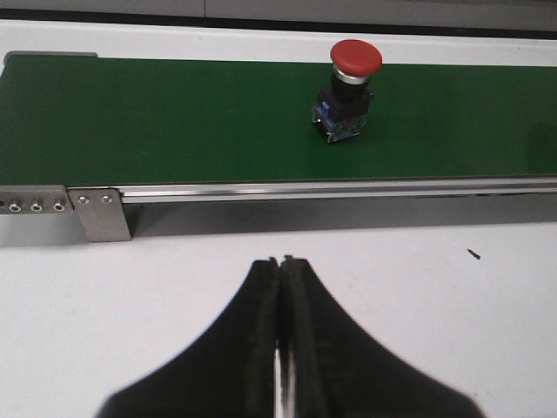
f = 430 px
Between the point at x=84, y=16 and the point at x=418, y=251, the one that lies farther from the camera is the point at x=84, y=16.
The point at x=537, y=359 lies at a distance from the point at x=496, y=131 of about 19 cm.
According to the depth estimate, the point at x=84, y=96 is 36 cm from the camera.
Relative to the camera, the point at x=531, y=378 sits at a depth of 32 cm.
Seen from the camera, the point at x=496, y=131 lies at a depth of 39 cm.
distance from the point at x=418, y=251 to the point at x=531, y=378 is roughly 12 cm
